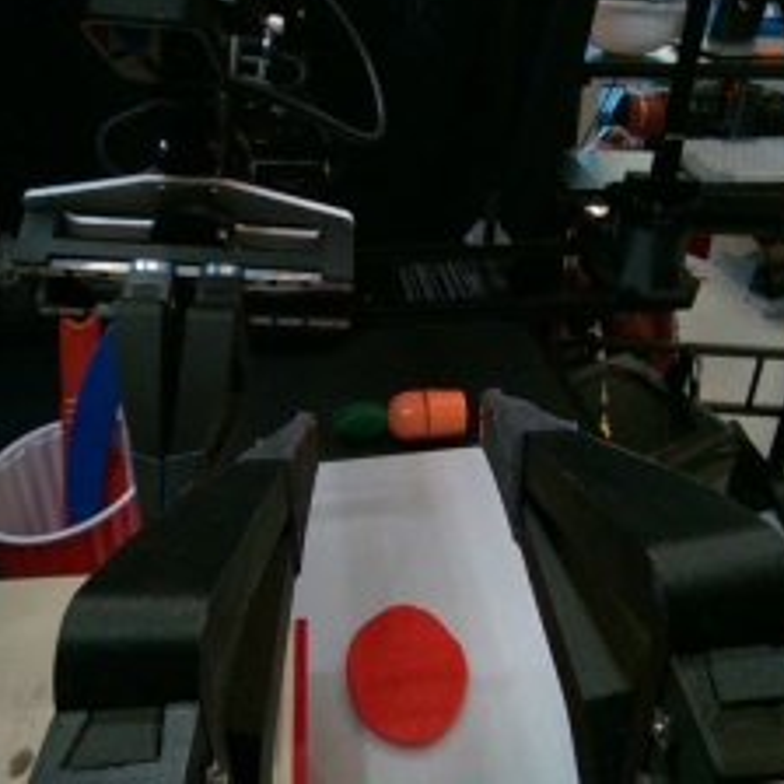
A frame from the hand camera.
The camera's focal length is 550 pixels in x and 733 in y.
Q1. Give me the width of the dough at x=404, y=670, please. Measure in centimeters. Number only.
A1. 7.6

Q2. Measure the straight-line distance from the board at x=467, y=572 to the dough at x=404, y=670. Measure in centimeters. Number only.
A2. 9.1

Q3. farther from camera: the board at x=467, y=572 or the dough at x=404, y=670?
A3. board

